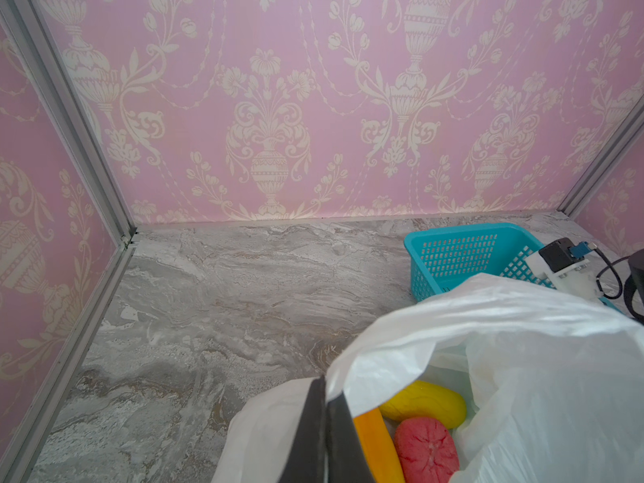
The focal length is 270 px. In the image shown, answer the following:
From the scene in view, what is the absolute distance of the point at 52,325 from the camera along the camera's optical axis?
0.43 metres

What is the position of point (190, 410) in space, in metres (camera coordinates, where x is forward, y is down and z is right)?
(0.358, 0.204, -0.170)

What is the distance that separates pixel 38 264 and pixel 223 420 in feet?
1.15

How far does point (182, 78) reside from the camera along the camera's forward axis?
466mm

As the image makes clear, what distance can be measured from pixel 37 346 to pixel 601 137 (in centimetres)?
122.7

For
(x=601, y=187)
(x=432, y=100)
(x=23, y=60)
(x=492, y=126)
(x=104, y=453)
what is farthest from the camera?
(x=601, y=187)

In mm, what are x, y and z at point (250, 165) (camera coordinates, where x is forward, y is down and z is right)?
(582, -153, -152)

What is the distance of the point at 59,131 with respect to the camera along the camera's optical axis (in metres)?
0.46

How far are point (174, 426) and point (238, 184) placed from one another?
424 millimetres

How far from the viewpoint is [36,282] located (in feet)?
1.33

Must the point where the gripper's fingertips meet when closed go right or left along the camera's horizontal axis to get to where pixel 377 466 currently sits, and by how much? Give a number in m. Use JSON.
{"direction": "right", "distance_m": 0.053}

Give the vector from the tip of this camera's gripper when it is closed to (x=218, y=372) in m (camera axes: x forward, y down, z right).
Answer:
(0.299, 0.125, -0.149)

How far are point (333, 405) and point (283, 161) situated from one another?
0.56m

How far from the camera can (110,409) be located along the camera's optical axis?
35.3 cm

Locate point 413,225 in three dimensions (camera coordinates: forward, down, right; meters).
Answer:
(0.684, -0.039, 0.232)

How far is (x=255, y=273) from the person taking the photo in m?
0.53

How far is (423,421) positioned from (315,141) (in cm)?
48.5

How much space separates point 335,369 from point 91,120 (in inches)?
24.41

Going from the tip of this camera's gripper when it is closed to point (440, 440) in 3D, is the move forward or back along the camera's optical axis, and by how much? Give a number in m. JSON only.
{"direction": "forward", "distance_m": 0.190}

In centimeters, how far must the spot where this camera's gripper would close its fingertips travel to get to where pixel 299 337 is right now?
36.0

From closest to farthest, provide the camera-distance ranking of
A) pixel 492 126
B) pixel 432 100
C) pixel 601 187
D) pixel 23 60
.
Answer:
pixel 23 60
pixel 432 100
pixel 492 126
pixel 601 187

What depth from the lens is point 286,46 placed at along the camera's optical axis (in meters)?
0.46

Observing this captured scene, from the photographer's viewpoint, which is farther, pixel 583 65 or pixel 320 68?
pixel 583 65

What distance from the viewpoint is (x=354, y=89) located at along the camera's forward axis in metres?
0.52

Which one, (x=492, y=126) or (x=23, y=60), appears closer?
(x=23, y=60)

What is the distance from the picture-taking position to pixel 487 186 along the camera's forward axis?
0.72 m

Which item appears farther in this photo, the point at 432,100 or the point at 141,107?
the point at 432,100
